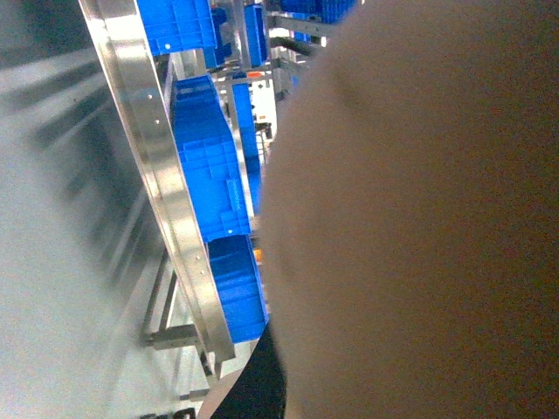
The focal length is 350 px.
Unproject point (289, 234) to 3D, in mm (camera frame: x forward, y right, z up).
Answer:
(68, 0, -3)

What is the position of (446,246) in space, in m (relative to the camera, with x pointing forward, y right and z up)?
(0.051, 0.023, -0.004)

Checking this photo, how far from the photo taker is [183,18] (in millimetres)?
773

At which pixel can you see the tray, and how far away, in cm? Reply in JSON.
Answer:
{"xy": [419, 219], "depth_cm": 5.2}

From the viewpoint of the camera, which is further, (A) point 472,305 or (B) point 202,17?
(B) point 202,17

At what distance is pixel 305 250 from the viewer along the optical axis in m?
0.065

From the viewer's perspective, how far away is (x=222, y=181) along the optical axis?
0.916m

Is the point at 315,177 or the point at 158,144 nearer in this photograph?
the point at 315,177

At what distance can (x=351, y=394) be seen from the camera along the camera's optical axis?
61mm

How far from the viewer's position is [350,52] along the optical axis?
0.062 metres

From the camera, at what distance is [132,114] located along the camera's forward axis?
80.4 cm

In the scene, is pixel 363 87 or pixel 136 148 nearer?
pixel 363 87

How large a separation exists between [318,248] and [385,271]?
1.3 cm

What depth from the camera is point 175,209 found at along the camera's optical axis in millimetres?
884

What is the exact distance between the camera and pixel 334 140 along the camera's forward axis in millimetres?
60

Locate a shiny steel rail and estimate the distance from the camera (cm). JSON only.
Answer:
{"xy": [167, 193], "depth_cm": 89.3}

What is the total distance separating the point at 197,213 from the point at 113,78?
388 mm

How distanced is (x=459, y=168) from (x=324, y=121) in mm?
24
